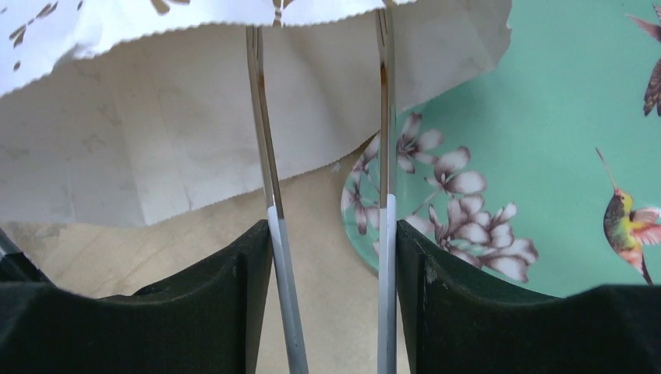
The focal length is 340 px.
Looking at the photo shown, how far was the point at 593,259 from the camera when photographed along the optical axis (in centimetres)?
19.3

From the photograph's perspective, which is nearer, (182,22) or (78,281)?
(182,22)

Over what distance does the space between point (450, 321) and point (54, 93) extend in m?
0.231

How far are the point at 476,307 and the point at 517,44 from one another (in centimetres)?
20.3

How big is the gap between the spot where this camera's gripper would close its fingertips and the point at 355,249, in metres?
0.066

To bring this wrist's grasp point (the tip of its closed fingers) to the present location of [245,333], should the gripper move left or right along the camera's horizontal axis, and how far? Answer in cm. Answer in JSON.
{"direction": "left", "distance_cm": 2.6}

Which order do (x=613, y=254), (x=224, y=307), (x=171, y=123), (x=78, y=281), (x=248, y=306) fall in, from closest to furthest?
(x=224, y=307)
(x=248, y=306)
(x=613, y=254)
(x=171, y=123)
(x=78, y=281)

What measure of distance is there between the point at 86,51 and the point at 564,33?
0.240 m

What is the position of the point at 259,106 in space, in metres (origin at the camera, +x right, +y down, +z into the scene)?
(-0.039, -0.043, 0.171)

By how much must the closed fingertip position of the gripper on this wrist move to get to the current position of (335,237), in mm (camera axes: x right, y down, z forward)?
(1, 16, 83)

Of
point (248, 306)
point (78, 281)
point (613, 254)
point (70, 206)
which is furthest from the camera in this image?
point (78, 281)

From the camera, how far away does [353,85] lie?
0.757 feet

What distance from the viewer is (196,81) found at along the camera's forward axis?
0.766 feet

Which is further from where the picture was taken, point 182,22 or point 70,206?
point 70,206

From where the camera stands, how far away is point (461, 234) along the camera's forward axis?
21.0 centimetres

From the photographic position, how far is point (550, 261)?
7.80 inches

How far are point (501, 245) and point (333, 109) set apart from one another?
0.458ft

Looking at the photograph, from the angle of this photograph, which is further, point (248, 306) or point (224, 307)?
point (248, 306)

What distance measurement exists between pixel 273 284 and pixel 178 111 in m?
0.136

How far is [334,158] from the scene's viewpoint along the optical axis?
0.232 metres

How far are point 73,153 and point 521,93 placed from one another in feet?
0.853

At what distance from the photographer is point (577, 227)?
0.641ft

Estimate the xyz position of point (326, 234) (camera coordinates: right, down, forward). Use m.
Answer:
(-0.007, 0.030, 0.234)

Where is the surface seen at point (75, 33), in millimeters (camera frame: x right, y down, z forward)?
(-68, -42, 87)

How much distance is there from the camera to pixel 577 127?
197mm

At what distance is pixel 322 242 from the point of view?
0.234 metres

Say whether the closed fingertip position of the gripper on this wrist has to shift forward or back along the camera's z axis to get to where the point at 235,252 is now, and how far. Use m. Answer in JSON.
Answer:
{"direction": "back", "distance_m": 0.047}
